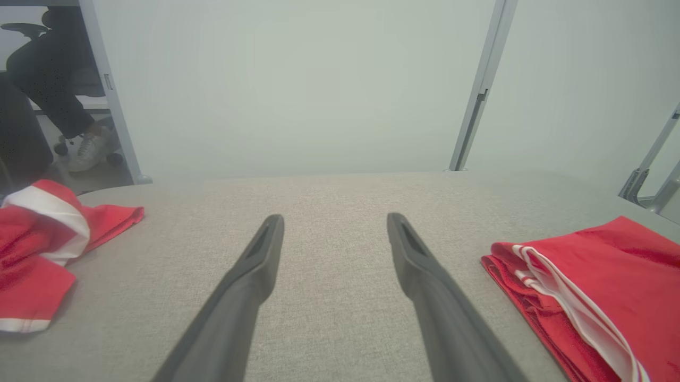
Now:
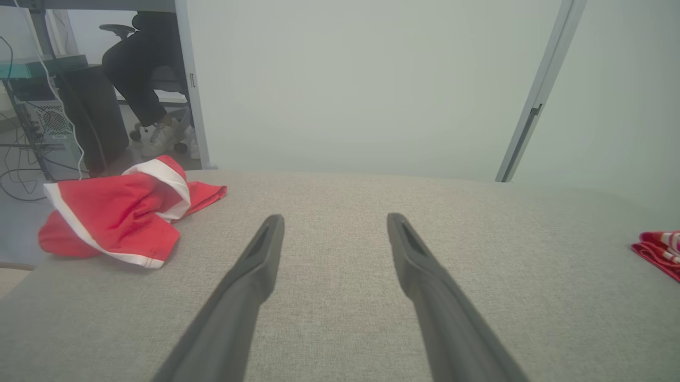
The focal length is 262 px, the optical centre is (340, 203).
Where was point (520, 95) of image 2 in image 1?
[467, 81]
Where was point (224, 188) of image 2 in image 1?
[140, 209]
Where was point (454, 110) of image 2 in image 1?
[404, 100]
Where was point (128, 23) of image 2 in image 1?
[38, 21]
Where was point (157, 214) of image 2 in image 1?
[44, 256]
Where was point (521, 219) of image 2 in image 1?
[479, 211]
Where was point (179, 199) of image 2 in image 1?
[73, 233]
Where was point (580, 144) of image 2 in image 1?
[525, 126]
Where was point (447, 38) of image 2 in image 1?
[390, 24]
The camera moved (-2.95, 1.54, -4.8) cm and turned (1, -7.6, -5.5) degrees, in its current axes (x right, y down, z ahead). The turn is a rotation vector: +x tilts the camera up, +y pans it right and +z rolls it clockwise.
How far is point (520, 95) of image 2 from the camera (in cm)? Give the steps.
Match in image 1: (467, 81)
Lens distortion: small
Corrected for the turn = (467, 81) rotated by (-1, 7.6, 5.5) degrees = (524, 92)
Parallax in x = 524 − 520 = 4 px, too small to triangulate
Depth ≈ 77.1 cm
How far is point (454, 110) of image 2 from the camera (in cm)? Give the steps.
Match in image 1: (404, 100)
Lens distortion: small
Corrected for the turn = (404, 100) rotated by (-1, 7.6, 5.5) degrees = (452, 109)
Parallax in x = 452 − 454 = -2 px, too small to triangulate
Depth ≈ 78.9 cm
